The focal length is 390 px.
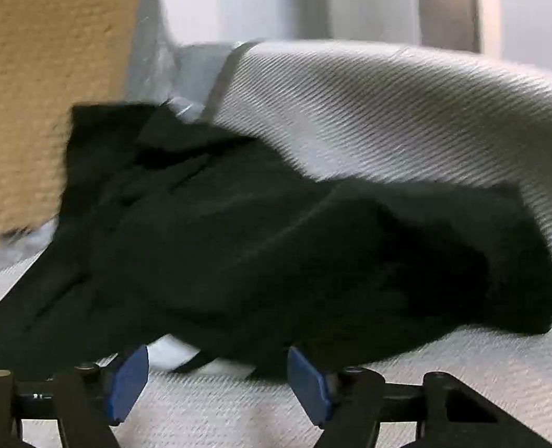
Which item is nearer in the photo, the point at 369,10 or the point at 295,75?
the point at 295,75

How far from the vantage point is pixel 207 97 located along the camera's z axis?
0.438 m

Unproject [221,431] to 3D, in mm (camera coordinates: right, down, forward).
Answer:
(-23, 95, 161)

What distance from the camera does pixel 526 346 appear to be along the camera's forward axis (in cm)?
18.3

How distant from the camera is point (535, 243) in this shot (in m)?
0.178

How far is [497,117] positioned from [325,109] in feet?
0.520

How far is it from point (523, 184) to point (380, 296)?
0.160 m

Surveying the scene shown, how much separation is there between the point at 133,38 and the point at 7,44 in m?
0.161

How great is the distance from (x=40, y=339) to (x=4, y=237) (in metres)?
0.170

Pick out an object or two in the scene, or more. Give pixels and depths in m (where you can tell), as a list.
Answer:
- grey woven cushion (433, 127): 0.293 m
- crumpled black garment (277, 241)

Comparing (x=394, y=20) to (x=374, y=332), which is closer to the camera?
(x=374, y=332)

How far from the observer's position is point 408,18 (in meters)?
0.569

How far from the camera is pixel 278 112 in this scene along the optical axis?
1.251 feet

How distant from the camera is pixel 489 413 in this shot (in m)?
0.073

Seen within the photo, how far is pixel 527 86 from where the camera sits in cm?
23.0

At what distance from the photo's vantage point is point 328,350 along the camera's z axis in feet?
0.623

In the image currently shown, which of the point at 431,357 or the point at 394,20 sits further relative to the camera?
the point at 394,20

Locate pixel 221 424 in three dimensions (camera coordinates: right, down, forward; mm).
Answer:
(-24, 93, 165)
